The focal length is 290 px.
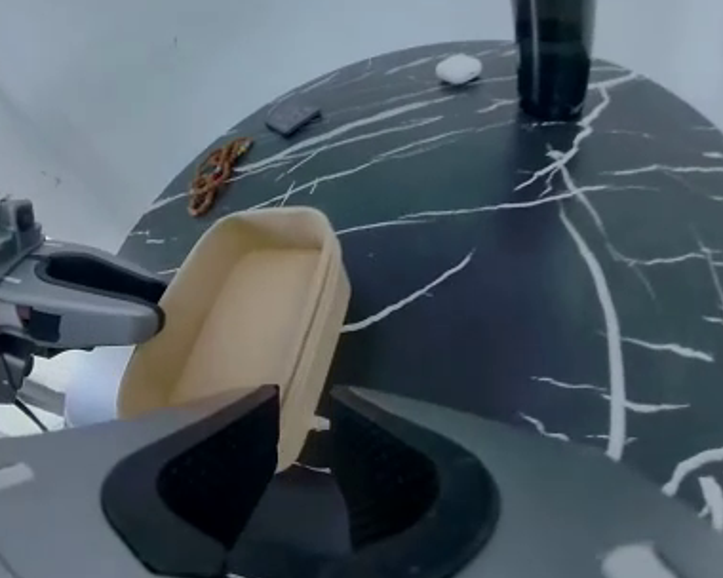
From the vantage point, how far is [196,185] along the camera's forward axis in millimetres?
352

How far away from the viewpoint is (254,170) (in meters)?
0.335

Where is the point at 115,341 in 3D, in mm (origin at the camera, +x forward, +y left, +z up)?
(133, 143, -36)

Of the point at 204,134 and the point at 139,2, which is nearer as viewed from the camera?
the point at 139,2

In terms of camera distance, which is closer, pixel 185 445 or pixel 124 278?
pixel 185 445

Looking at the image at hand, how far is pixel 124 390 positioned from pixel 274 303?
110 mm

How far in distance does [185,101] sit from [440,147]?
43.8 centimetres

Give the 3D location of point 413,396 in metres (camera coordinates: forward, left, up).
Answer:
(0.163, -0.030, -0.061)

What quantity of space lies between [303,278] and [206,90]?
1.496 feet

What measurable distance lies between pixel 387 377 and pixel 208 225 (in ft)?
0.883

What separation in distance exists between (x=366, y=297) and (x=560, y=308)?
0.399 ft

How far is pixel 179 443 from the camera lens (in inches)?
2.41

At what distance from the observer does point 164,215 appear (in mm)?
357

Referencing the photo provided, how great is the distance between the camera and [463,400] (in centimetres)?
15.5

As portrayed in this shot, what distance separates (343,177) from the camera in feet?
0.897

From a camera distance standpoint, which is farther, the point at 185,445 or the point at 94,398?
the point at 94,398

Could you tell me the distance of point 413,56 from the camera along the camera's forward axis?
0.383 m

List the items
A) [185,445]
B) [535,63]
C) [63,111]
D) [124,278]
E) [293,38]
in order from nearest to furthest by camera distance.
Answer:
[185,445] → [124,278] → [535,63] → [63,111] → [293,38]

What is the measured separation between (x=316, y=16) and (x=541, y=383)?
62.9 centimetres

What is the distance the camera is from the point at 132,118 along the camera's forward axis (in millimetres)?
335

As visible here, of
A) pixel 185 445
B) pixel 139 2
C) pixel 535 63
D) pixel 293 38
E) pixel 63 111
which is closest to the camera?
pixel 185 445

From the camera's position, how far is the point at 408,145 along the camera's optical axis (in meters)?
0.269

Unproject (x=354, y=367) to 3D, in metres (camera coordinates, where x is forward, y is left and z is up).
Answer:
(0.180, 0.003, -0.049)
